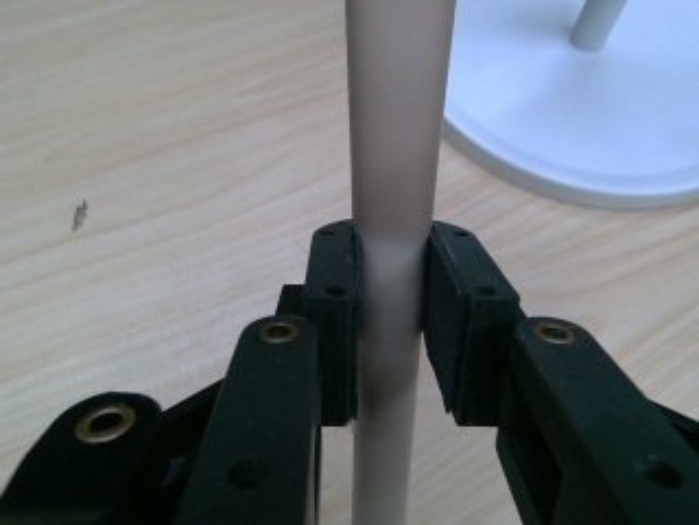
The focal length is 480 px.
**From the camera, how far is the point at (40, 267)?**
20.8 cm

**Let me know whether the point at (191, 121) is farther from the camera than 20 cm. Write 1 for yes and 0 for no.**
1

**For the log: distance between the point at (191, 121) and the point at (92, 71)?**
6.8 cm

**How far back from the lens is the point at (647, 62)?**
25.7 cm

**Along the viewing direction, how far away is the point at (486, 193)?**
22.9 cm

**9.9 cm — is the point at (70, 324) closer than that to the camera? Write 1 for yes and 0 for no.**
0

